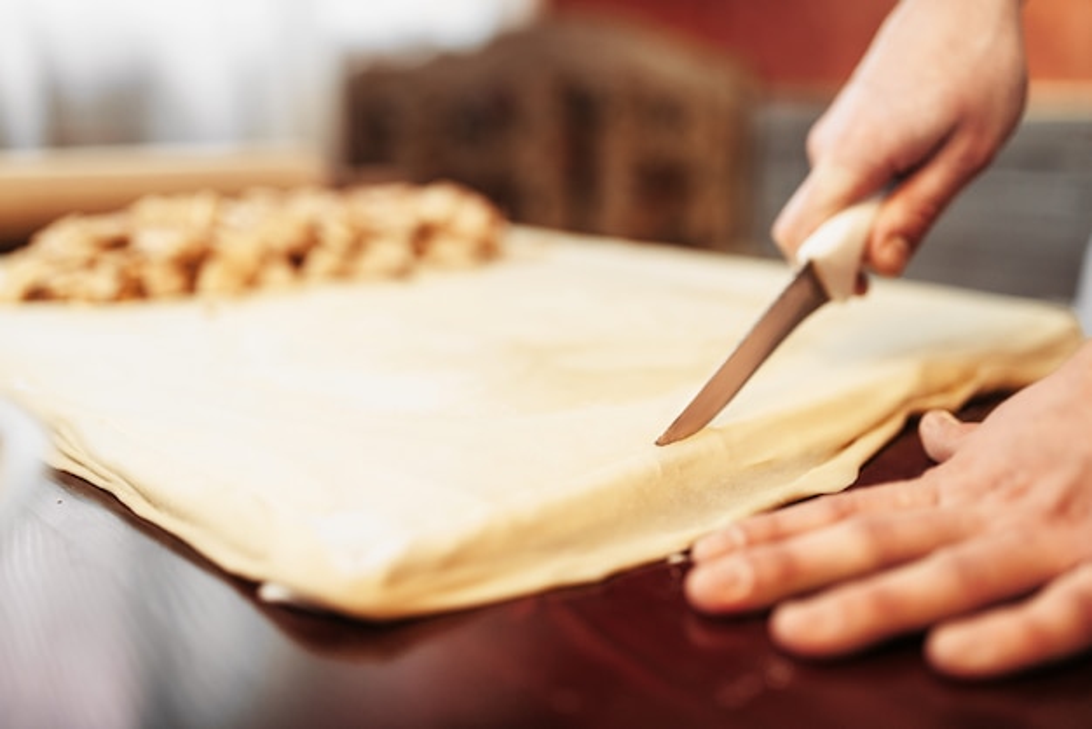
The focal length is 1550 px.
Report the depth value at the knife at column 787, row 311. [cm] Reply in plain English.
It's 63.6 centimeters away.
